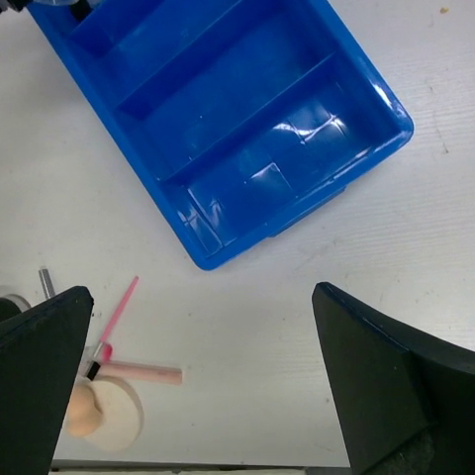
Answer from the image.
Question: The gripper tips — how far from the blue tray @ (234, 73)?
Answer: 29.6 cm.

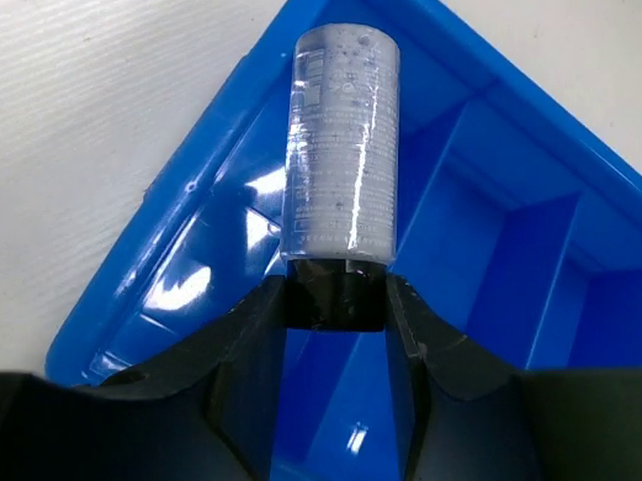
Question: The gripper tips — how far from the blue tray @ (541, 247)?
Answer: 14.9 cm.

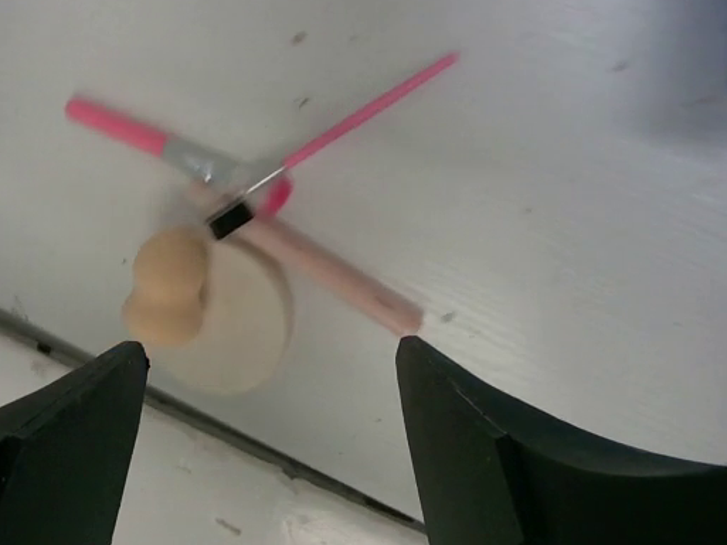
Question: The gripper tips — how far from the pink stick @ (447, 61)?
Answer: 14.9 cm.

